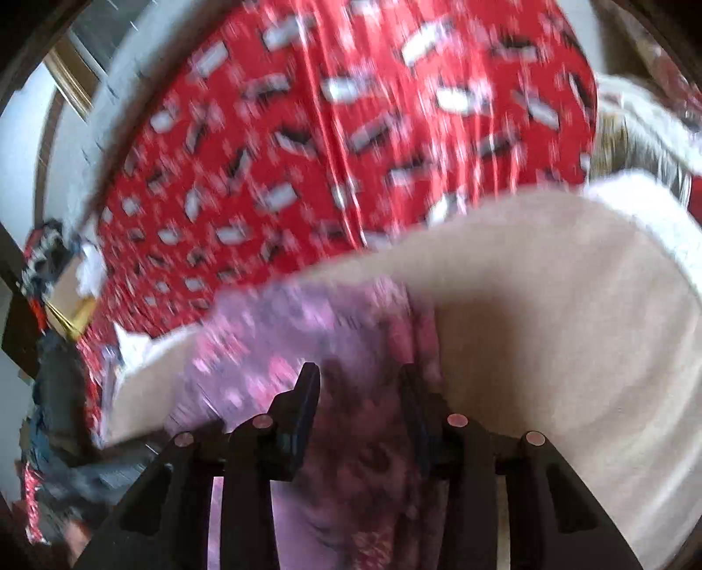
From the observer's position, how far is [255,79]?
0.172 metres

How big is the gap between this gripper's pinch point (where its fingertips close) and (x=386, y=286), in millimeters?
56

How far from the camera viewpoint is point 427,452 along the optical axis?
70 mm

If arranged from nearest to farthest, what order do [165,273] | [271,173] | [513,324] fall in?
[513,324] < [271,173] < [165,273]

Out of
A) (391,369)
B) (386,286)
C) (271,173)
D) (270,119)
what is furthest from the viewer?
(271,173)

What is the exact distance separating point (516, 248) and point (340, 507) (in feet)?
0.511

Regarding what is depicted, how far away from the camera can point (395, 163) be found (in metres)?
0.230

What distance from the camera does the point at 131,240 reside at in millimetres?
323

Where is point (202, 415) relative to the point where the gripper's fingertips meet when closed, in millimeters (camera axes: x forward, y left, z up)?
(18, 103, -41)

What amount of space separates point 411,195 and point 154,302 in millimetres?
515

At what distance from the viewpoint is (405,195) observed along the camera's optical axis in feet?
0.833

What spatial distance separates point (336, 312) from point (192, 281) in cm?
33.8

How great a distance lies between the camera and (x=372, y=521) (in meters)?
0.082

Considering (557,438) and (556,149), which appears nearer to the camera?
(557,438)

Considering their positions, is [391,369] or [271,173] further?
[271,173]

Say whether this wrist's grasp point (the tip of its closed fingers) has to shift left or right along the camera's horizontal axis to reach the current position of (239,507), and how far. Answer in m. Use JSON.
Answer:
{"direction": "left", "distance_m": 0.028}

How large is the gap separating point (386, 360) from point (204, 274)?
34.9cm

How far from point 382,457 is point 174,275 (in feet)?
1.410

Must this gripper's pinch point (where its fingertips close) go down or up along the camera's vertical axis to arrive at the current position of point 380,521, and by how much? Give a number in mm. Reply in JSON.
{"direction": "down", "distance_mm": 54}

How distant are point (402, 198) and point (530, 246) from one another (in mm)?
161

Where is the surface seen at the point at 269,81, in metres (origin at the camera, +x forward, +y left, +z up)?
(0.175, 0.077, 0.196)

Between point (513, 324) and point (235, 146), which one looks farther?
point (235, 146)

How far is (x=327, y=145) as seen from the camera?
222 mm

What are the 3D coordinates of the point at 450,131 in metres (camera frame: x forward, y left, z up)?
(0.198, -0.086, 0.152)

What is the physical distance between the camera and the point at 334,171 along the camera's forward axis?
0.242 meters

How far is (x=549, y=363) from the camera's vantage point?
0.273 ft

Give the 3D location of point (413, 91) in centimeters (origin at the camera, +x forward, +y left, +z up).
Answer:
(17.6, -5.0, 17.7)
